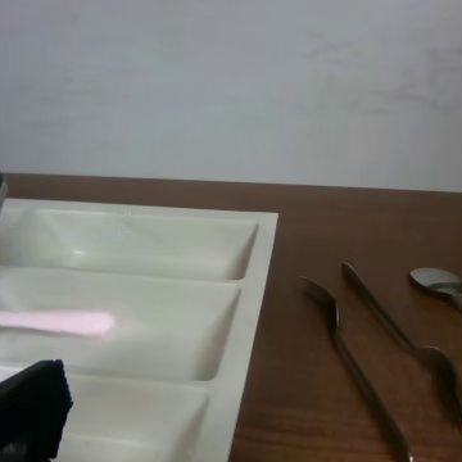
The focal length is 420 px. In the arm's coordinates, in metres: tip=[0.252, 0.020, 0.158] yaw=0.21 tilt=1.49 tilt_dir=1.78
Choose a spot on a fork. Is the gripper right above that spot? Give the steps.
Fork: at (353, 366)
Going straight down, the gripper lands: below the picture
Error right in the picture ≈ 0.069 m
Error up in the picture ≈ 0.161 m
Picture right, in the arm's axes = (cos(yaw), sin(yaw)) = (cos(0.21), sin(0.21)) = (0.978, 0.208)
Picture up, in the arm's axes = (-sin(yaw), cos(yaw)) = (-0.208, 0.978)
Move = error right × picture right + error up × picture up = 0.069 × (0.978, 0.208) + 0.161 × (-0.208, 0.978) = (0.034, 0.172) m
New position = tip + move = (0.252, 0.020) + (0.034, 0.172) = (0.286, 0.192) m
Length of the move = √(0.034² + 0.172²) = 0.175 m
Lined up (within 0.02 m)? 0.175 ≥ 0.02, so no
